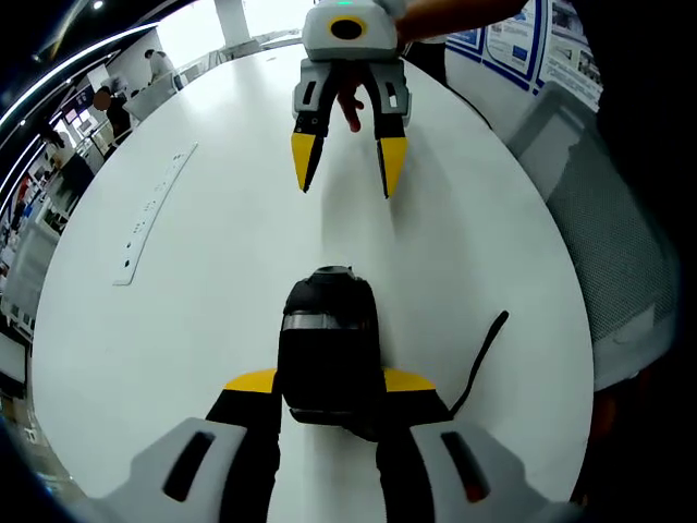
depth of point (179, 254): 21.5 cm.
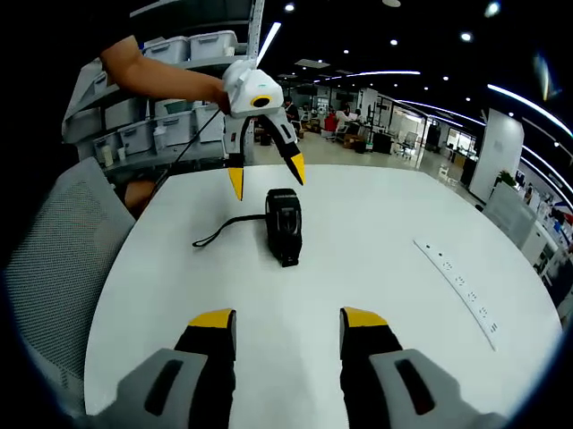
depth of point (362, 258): 28.6 cm.
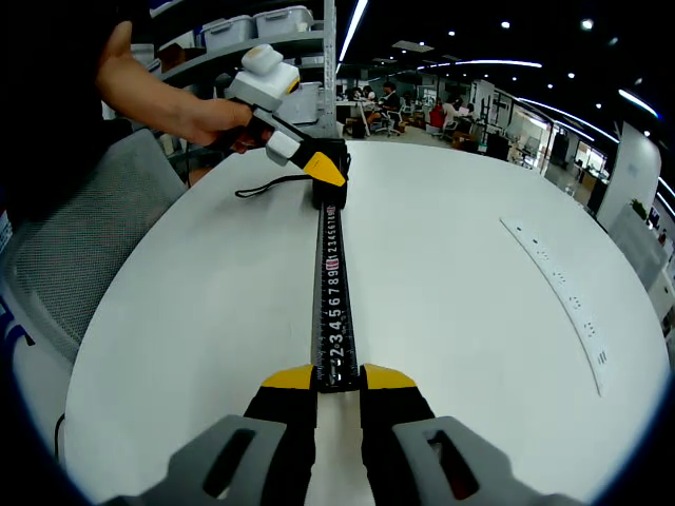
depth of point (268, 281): 19.5 cm.
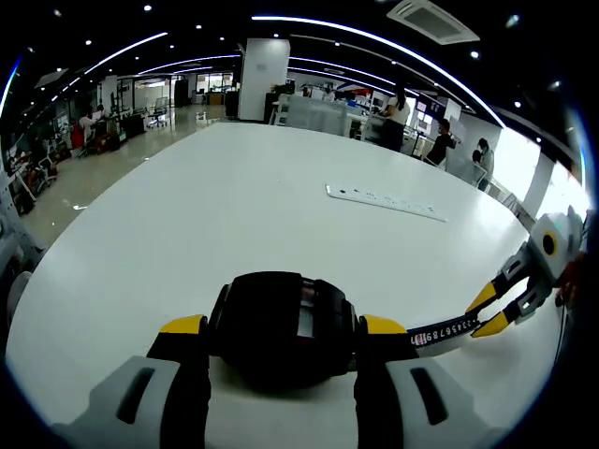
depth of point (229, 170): 36.9 cm.
